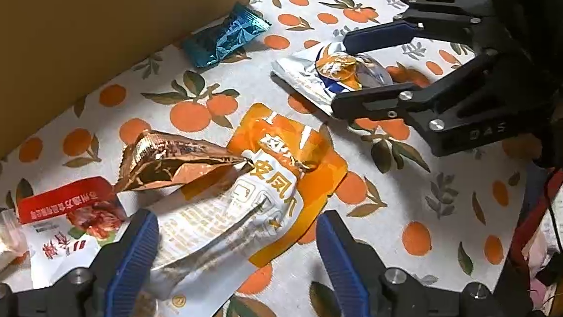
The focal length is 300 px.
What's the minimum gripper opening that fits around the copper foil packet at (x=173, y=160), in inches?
0.9 inches
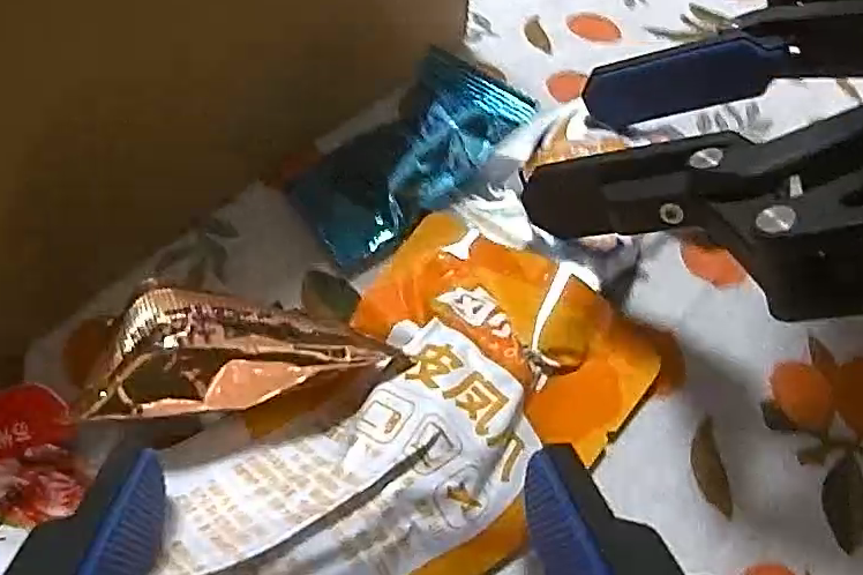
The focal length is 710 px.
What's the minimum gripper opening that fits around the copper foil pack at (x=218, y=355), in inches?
0.9 inches
